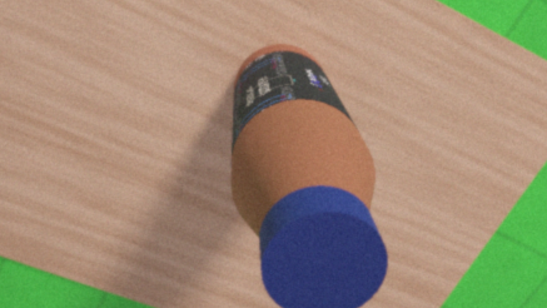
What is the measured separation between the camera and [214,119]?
260mm

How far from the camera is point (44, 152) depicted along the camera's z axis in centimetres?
26.2

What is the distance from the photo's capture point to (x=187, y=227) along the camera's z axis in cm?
28.3

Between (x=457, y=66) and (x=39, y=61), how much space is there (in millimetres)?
198

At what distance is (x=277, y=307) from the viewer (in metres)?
0.31

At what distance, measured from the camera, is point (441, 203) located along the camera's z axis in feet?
0.94

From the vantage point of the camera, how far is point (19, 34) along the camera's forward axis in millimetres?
239

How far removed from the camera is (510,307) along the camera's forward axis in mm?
320

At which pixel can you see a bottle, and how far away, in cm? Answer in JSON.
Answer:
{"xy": [304, 185], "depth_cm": 13.4}

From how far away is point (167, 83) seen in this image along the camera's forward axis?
0.825 feet

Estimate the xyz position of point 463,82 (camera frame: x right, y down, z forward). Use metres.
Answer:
(0.094, -0.036, 0.260)

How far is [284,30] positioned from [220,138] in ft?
0.20

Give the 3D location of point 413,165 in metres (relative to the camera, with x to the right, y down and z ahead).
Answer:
(0.074, 0.006, 0.277)
